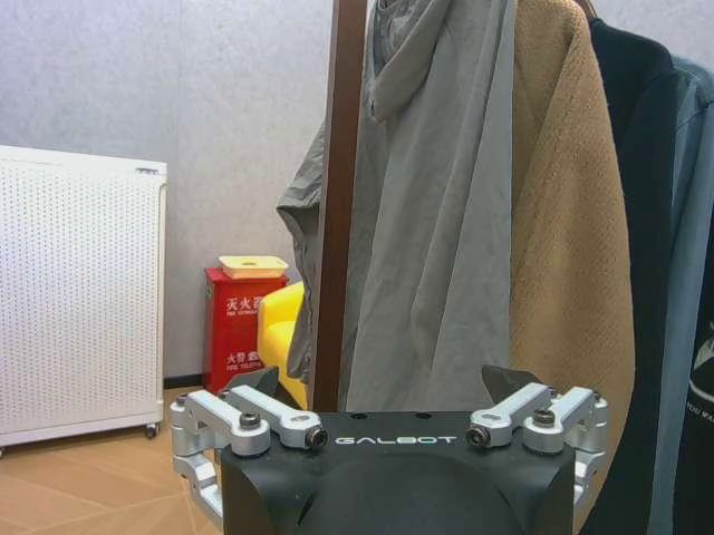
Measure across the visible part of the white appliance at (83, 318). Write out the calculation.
Physical size: about 96.8 cm
Opposite edges: (83, 155), (83, 433)
Size in pixels = 433 - 155 = 278 px
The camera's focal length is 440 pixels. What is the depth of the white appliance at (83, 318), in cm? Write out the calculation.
Depth = focal length * physical size / size in pixels = 440 * 96.8 / 278 = 153.2 cm
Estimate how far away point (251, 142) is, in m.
2.032
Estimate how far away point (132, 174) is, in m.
1.478
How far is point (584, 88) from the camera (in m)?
0.394
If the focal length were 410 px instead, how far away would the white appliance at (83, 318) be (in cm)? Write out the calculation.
Depth = focal length * physical size / size in pixels = 410 * 96.8 / 278 = 142.8 cm
